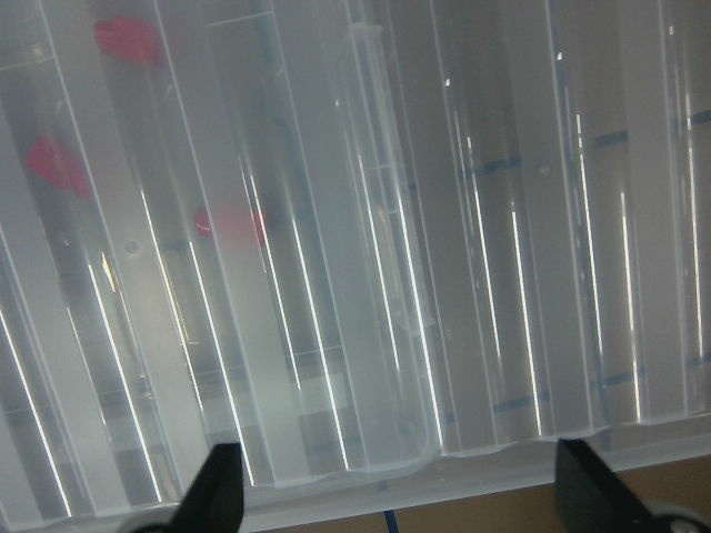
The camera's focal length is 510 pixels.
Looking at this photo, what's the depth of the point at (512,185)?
306 millimetres
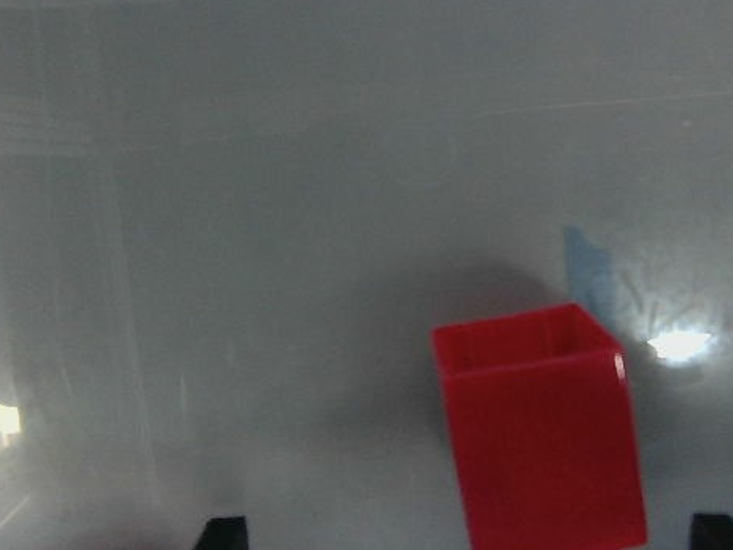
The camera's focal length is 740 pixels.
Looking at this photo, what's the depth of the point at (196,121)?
152 millimetres
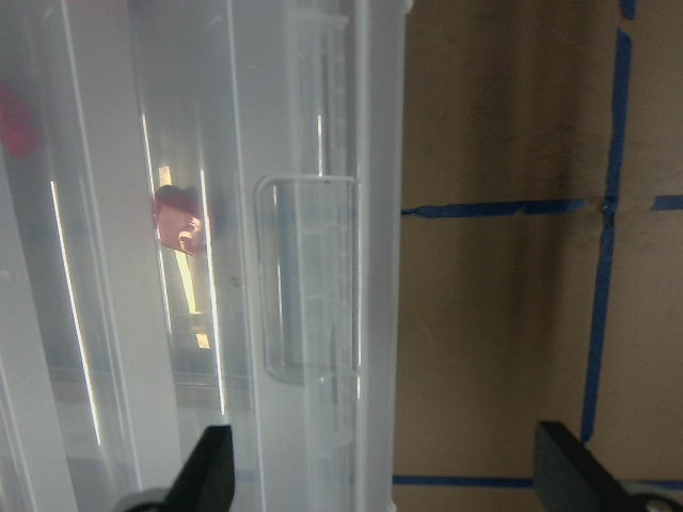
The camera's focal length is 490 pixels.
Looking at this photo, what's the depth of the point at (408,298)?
385 millimetres
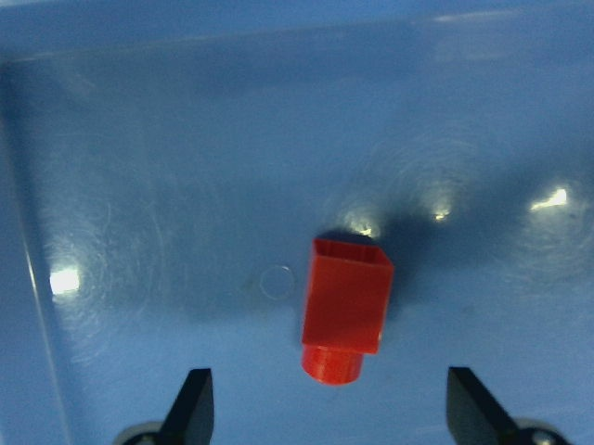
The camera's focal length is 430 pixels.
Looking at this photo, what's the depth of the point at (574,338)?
200 millimetres
